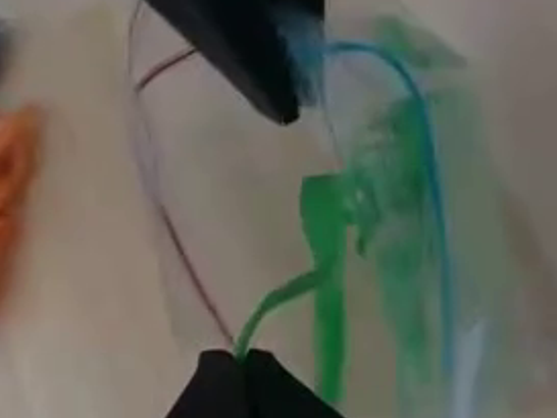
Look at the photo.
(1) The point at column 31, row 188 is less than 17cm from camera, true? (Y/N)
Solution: N
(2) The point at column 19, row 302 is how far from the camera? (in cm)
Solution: 34.9
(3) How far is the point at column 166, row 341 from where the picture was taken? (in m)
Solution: 0.314
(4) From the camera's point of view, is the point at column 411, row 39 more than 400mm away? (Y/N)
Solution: N
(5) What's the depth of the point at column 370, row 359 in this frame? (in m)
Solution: 0.279
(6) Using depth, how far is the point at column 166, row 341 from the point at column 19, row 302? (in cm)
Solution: 9.7
